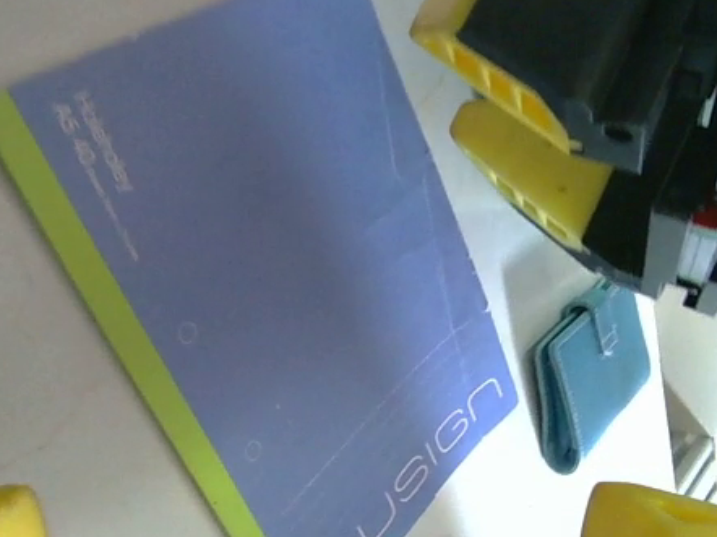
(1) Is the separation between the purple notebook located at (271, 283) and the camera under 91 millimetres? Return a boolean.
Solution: False
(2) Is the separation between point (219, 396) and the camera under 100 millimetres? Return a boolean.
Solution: False
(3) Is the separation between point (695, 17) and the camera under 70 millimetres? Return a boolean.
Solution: False
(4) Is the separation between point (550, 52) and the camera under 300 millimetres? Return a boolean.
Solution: True
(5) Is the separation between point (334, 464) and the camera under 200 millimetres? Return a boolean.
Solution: False
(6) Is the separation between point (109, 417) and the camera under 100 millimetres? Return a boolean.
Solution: False
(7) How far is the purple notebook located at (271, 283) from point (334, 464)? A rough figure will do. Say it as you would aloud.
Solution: Seventy-five millimetres.
